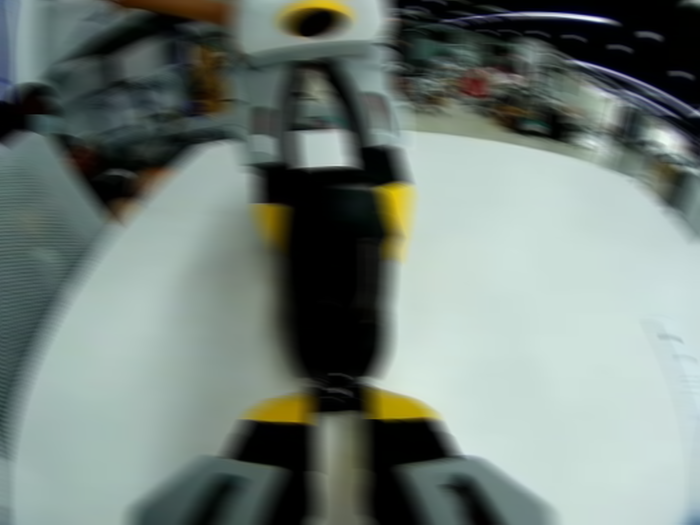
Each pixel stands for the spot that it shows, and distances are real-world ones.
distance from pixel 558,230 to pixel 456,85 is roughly 5217 mm
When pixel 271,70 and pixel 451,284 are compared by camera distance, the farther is pixel 451,284.
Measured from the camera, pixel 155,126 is 861 mm away.
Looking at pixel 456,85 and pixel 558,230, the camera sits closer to pixel 558,230.
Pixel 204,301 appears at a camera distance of 178 mm.
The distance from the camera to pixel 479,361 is 145 mm.
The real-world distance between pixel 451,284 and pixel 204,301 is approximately 176 mm.
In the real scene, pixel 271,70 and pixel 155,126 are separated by 1156 mm, point to point.
